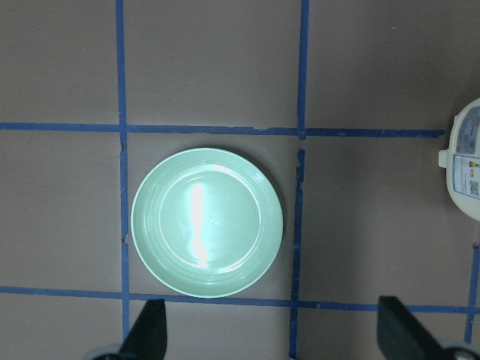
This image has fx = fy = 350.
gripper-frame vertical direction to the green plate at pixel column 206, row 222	Down.
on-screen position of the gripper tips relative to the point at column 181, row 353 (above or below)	Above.
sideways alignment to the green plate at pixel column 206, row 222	6.2 centimetres to the left.
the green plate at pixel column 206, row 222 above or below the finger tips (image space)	Above.
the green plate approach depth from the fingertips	31.9 centimetres.
